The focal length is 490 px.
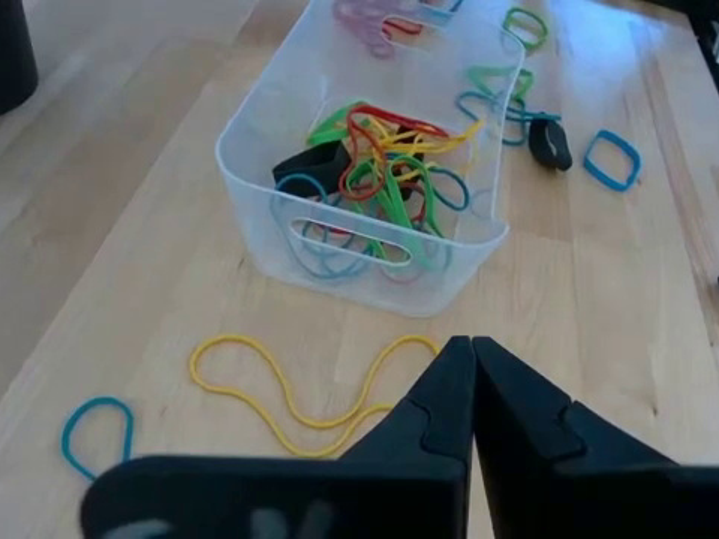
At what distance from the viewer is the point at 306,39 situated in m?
0.31

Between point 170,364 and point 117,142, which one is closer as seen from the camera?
point 170,364

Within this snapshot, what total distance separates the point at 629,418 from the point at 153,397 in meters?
0.25

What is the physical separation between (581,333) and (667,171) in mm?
204

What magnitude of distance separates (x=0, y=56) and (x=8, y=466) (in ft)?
0.76

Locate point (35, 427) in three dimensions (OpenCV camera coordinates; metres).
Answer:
(-0.141, 0.069, 0.226)

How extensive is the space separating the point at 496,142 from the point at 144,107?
248 mm

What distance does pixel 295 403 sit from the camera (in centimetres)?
24.4

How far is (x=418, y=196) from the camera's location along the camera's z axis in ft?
1.05

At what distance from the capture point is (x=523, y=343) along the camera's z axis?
0.908ft

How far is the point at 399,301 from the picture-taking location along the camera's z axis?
272mm

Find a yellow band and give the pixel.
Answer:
(291, 403)

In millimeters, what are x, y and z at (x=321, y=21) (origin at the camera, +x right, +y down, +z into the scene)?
(-24, -164, 326)

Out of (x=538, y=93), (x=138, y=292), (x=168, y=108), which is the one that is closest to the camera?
(x=138, y=292)

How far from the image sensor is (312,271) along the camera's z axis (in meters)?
0.26

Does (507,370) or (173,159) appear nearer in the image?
(507,370)

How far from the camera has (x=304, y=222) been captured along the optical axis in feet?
0.74

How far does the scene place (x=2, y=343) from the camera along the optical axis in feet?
0.81
